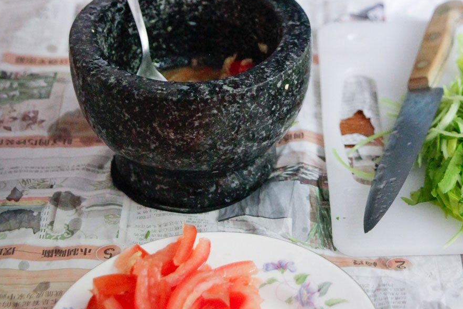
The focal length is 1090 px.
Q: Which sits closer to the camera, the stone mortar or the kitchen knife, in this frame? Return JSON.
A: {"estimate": "stone mortar"}
